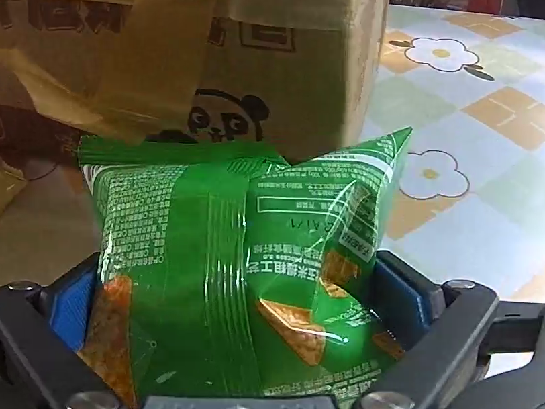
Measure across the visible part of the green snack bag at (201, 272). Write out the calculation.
Physical size ≈ 6.7 cm
Endpoints: (99, 275), (373, 269)
Apparent size = √((373 - 99)² + (275 - 269)²) = 274 px
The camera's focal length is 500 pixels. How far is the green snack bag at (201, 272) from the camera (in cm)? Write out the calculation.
Depth = focal length · physical size / apparent size = 500 · 6.7 / 274 = 12.2 cm
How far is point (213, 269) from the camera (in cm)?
10.6
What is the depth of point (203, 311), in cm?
10.2
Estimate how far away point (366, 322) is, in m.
0.106
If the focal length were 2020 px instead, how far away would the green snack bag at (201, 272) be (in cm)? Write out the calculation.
Depth = focal length · physical size / apparent size = 2020 · 6.7 / 274 = 49.4 cm
